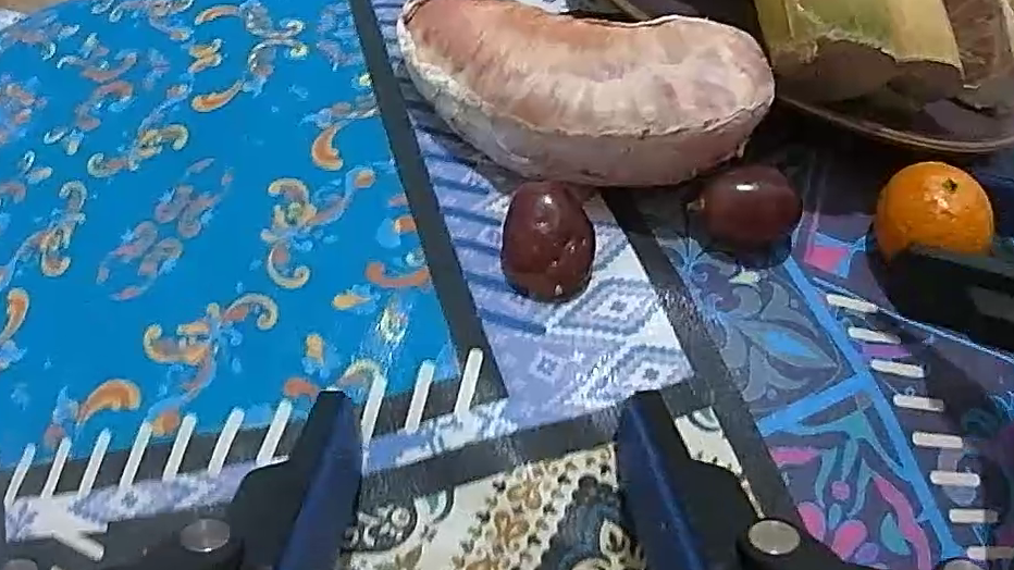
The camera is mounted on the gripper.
Width of the small dark fruit at (547, 232) please. Answer in centimeters. Answer in a sentence.
That'd be about 2 centimeters.

camera to the small dark fruit at (547, 232) distance pls
Answer in centimeters. Tell me briefly.
About 14 centimeters from the camera.

